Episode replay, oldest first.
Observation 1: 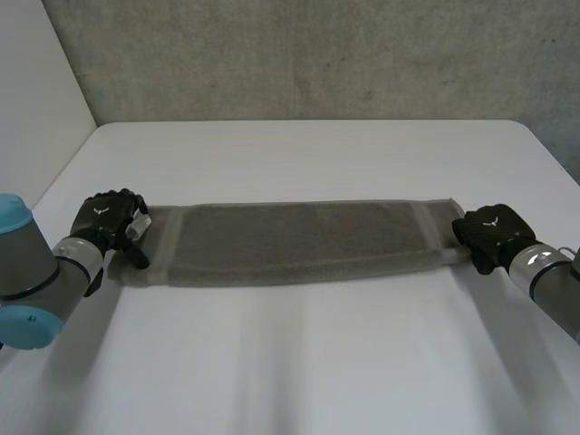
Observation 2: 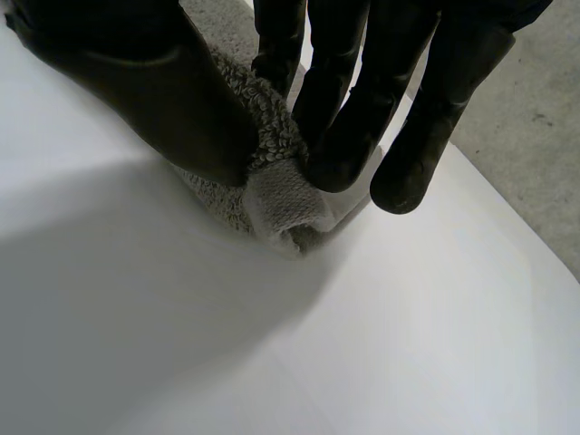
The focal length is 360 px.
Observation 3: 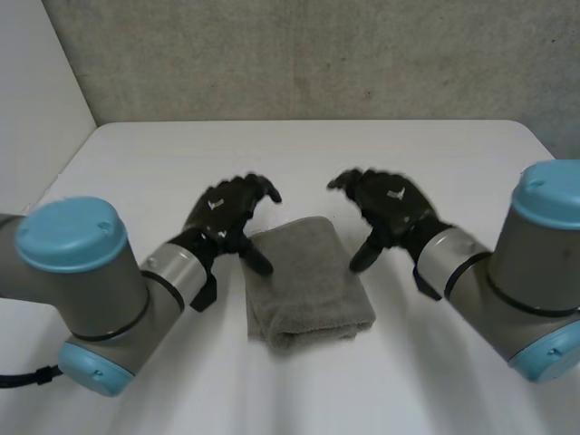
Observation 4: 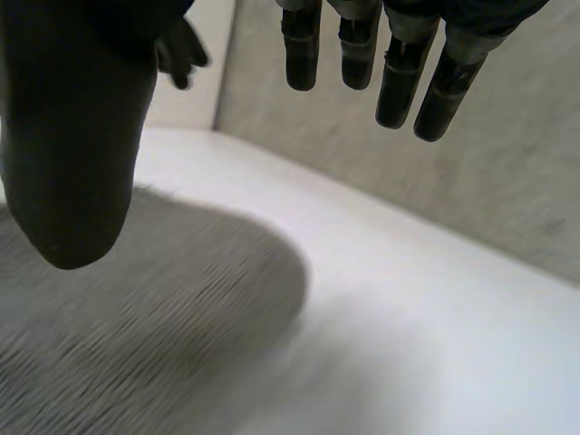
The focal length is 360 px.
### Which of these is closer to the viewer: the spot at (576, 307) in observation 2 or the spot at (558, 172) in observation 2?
the spot at (576, 307) in observation 2

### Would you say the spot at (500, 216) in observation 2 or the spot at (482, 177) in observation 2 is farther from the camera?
the spot at (482, 177) in observation 2

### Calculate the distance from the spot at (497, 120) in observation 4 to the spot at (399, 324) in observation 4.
approximately 16.2 inches

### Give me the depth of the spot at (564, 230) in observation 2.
approximately 20.8 inches

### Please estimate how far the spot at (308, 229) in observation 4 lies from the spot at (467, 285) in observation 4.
approximately 8.5 inches

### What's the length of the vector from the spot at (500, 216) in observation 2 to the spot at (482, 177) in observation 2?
approximately 4.4 inches

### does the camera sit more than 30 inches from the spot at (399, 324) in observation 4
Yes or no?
no

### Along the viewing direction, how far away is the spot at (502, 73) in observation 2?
approximately 20.2 inches

